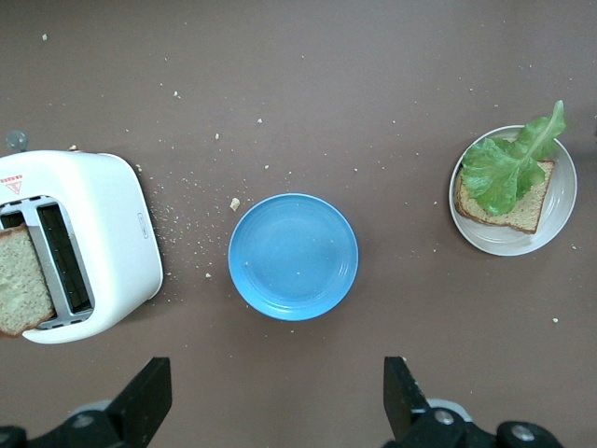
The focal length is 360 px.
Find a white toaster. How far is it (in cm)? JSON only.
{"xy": [79, 201], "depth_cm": 39.7}
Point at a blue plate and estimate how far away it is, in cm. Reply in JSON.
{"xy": [293, 251], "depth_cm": 56.7}
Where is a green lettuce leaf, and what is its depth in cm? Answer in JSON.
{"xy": [500, 168], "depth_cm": 51.8}
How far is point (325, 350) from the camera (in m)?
0.60
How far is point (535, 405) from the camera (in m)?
0.62
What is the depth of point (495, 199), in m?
0.52
